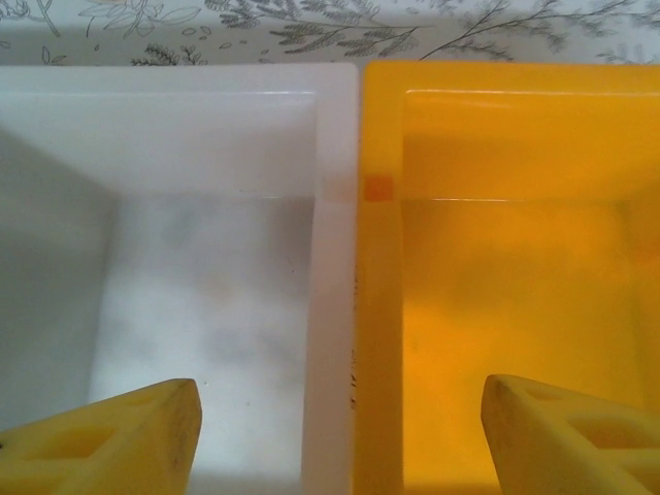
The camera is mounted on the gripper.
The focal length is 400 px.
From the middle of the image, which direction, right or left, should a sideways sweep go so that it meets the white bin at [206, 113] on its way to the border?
Left
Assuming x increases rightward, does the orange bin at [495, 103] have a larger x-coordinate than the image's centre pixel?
Yes
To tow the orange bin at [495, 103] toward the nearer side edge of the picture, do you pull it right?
Yes
